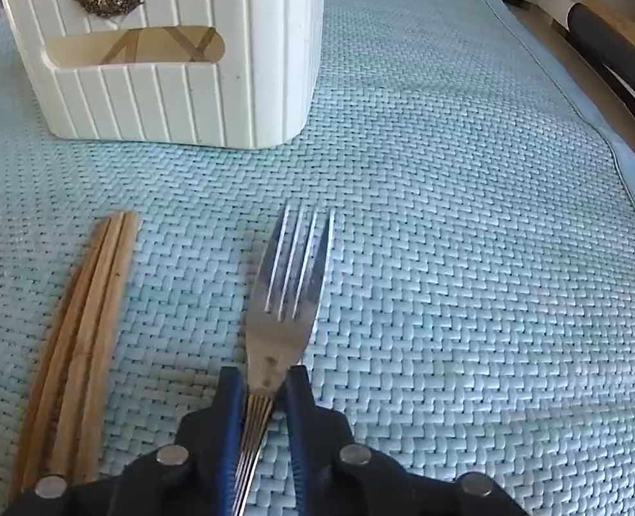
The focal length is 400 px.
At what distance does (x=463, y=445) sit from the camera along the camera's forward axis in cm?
11.7

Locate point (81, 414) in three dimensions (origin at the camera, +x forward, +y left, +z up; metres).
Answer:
(0.103, 0.074, -0.050)

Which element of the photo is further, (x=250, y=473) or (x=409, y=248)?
(x=409, y=248)

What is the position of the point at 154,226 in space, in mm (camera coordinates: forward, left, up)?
(156, 68, 14)

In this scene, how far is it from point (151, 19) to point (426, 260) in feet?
0.498

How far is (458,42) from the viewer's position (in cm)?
31.9

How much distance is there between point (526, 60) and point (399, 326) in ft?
1.127

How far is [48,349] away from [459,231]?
6.94 inches

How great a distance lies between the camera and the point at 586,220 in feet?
0.624

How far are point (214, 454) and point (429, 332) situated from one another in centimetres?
9.2

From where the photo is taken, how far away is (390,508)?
6.2 cm

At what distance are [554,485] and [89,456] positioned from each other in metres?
0.159

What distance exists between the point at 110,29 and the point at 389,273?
0.519 ft

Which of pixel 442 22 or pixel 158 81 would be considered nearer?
pixel 158 81

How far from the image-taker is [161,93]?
0.164 m

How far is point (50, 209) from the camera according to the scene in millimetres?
158

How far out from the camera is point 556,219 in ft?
0.618

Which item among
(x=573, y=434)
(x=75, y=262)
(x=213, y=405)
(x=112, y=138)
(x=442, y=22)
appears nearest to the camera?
(x=213, y=405)

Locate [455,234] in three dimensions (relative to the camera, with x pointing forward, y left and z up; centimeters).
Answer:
(17.2, -6.3, 1.1)

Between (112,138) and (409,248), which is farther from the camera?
(112,138)

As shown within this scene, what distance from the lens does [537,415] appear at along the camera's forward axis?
0.411 feet

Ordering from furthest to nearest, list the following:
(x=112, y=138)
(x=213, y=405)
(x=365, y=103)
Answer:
(x=365, y=103)
(x=112, y=138)
(x=213, y=405)

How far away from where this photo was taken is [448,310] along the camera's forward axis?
148mm
